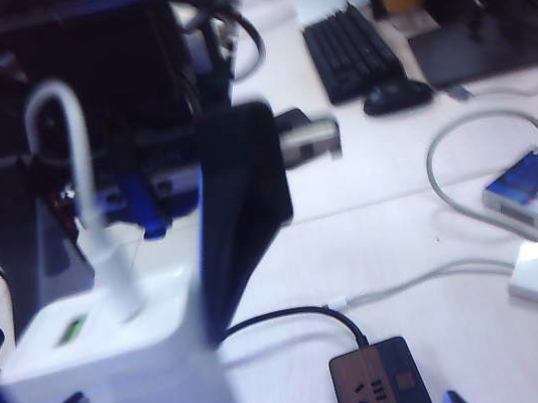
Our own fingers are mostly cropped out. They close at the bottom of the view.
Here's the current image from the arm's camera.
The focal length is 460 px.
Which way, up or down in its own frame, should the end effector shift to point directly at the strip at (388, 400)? Shift down.
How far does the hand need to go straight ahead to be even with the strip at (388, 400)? Roughly 17.1 cm.
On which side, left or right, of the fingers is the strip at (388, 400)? Right, judging by the image.
